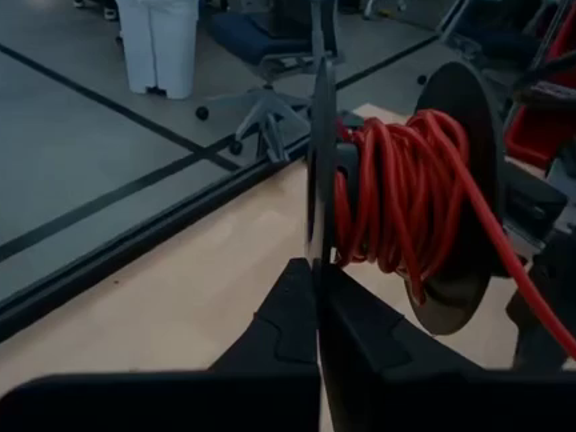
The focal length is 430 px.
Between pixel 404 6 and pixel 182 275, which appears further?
pixel 404 6

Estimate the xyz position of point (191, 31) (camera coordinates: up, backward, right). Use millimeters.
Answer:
(998, -2299, -523)

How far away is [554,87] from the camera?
5.022ft

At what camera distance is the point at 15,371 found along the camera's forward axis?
0.302 m

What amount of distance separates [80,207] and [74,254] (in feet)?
0.851

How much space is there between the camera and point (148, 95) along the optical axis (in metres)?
2.470

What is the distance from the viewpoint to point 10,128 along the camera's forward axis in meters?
2.023

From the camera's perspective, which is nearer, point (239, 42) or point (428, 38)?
point (239, 42)

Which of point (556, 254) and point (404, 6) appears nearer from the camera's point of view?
point (556, 254)

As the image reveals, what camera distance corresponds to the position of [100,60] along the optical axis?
2.794 metres

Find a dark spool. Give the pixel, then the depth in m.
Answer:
[480,140], 0.111 m

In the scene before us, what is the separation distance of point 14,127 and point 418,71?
2757 mm

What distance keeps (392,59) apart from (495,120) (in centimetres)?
368.9

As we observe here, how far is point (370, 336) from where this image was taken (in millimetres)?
69

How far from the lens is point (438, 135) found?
0.113 m

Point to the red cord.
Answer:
(399, 186)

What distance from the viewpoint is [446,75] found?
0.130 meters

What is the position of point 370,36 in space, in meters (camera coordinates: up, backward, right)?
(1.648, -3.935, 0.751)

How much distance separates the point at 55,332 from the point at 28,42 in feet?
10.816
